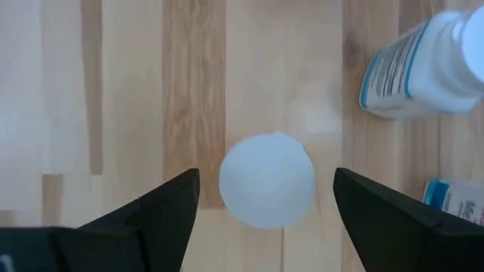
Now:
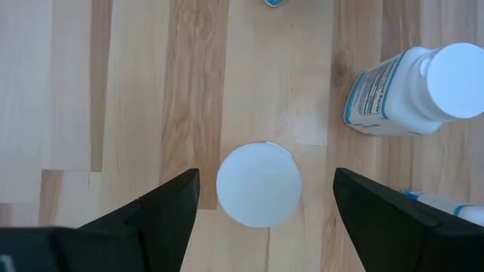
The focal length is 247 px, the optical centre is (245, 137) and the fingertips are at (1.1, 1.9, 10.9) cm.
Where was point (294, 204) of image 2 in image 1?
[308, 199]
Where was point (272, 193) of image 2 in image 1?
[282, 189]
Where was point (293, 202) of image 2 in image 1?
[307, 198]
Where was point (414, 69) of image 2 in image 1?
[444, 36]
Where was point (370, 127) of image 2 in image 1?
[390, 109]
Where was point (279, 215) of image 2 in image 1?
[291, 213]
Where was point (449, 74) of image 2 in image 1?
out of view
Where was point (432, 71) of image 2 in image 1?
[467, 35]
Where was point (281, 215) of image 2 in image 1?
[294, 213]
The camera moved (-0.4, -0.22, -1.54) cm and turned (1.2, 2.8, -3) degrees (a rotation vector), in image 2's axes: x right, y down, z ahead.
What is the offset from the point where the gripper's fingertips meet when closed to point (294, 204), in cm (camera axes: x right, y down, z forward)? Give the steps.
In image 1: (308, 199)
Lens distortion: small
Corrected for the turn = (308, 199) rotated by (-1.2, -2.8, 3) degrees = (292, 207)
Disparity in y = 207 - 204 = 3 px, too small to triangulate
Depth by eye ≈ 12.9 cm
Right of the camera = (x - centre x) · depth / focal length = (294 - 245) · 12.9 / 247 = 2.6 cm
Down from the camera = (y - centre y) · depth / focal length = (204 - 137) · 12.9 / 247 = 3.5 cm
From the fingertips = (right, down, depth) - fingertips = (2.6, 3.5, 12.9) - (1.1, 1.9, 10.9) = (1.5, 1.6, 2.0) cm
Is that point where the fingertips would close? no
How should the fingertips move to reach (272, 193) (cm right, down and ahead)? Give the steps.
In image 1: (282, 189)
Lens distortion: small
Corrected for the turn = (282, 189) rotated by (-1.2, -2.8, 3) degrees = (267, 196)
Disparity in x = 267 - 272 = -5 px, too small to triangulate
Depth by eye ≈ 12.8 cm
Right of the camera = (x - centre x) · depth / focal length = (272 - 245) · 12.8 / 247 = 1.4 cm
Down from the camera = (y - centre y) · depth / focal length = (193 - 137) · 12.8 / 247 = 2.9 cm
From the fingertips = (right, down, depth) - fingertips = (1.4, 2.9, 12.8) - (1.1, 1.9, 10.9) = (0.3, 1.0, 1.9) cm
Is that point where the fingertips would close? maybe
